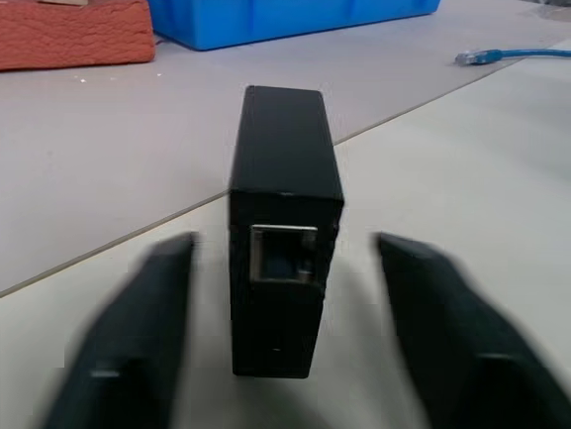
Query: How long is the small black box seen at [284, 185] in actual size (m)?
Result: 0.075
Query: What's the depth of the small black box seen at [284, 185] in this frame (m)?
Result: 0.071
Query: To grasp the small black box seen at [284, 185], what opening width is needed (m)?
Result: 0.020
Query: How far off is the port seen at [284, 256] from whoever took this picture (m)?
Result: 0.079
